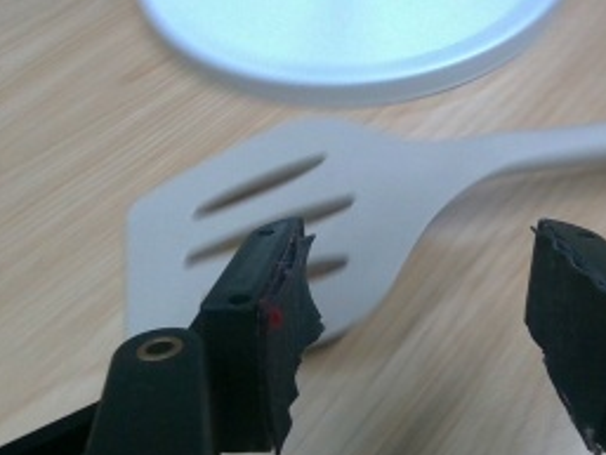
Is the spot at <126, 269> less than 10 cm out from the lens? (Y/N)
N.
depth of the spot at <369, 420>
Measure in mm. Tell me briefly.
The spot at <369, 420> is at a depth of 143 mm.
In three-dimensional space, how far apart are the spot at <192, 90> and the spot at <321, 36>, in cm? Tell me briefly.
The spot at <321, 36> lies at a distance from the spot at <192, 90> of about 6.0 cm.
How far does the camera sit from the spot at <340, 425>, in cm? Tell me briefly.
In camera coordinates, the spot at <340, 425> has a depth of 14.4 cm.
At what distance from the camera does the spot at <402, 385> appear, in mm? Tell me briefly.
The estimated depth of the spot at <402, 385> from the camera is 146 mm.
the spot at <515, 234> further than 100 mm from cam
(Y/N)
Y.
